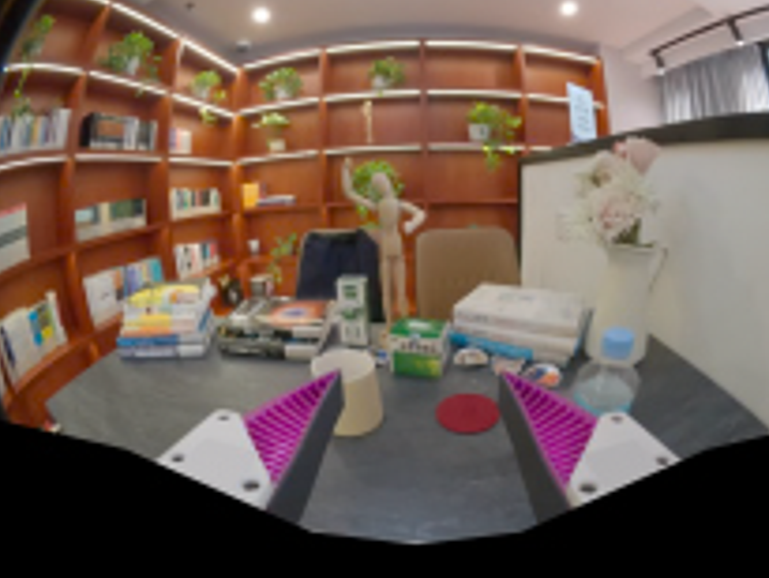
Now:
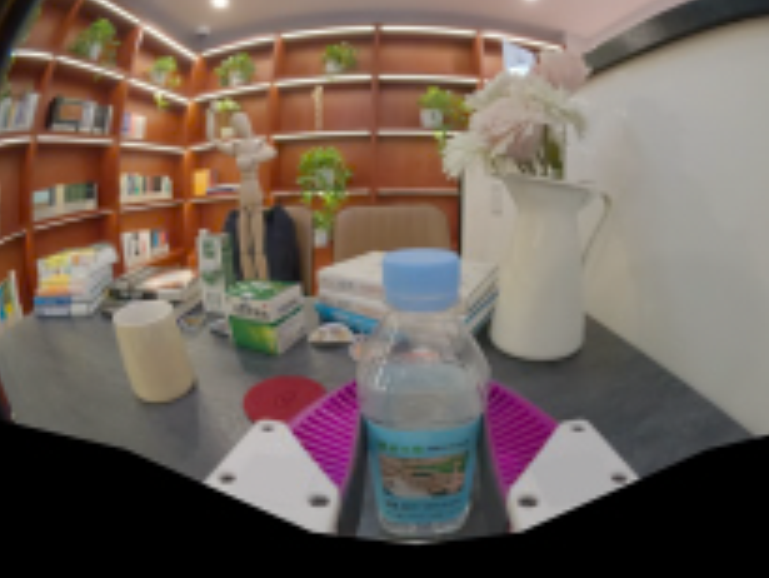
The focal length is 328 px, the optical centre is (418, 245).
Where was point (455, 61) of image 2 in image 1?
[498, 75]
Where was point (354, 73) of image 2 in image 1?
[403, 88]
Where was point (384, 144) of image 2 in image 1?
[435, 158]
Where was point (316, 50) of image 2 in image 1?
[362, 65]
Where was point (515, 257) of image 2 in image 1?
[609, 298]
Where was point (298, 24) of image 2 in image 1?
[342, 38]
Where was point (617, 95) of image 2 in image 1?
[676, 168]
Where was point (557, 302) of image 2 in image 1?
[634, 328]
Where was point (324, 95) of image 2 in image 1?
[373, 110]
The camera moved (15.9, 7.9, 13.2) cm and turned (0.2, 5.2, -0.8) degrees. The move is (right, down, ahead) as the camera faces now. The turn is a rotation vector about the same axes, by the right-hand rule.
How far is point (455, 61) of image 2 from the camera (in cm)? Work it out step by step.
Same point in image 1: (498, 75)
Lens distortion: too large to triangulate
Depth by eye ≈ 229.6 cm
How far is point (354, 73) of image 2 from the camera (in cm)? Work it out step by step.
Same point in image 1: (403, 88)
Lens distortion: too large to triangulate
Depth by eye ≈ 220.8 cm
